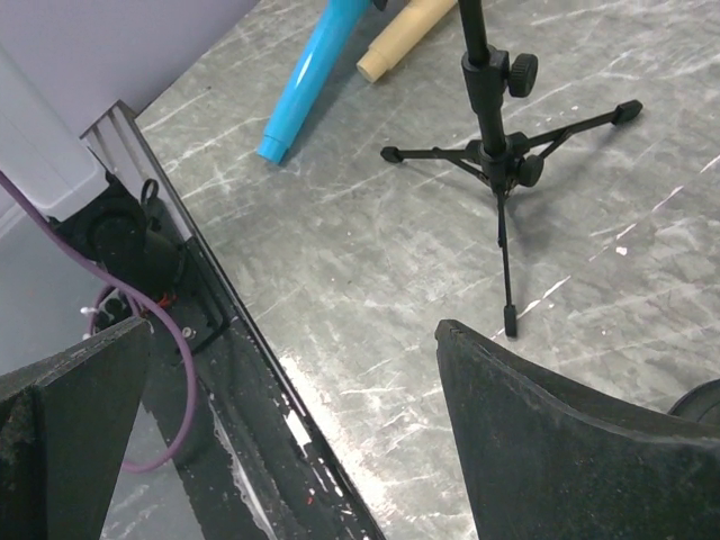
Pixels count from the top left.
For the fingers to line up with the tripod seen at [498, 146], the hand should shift 12.8 cm to the right.
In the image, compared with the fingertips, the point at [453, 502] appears lower.
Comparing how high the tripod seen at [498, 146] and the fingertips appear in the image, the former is higher.
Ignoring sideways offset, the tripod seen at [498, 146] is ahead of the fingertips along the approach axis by 18.1 cm.
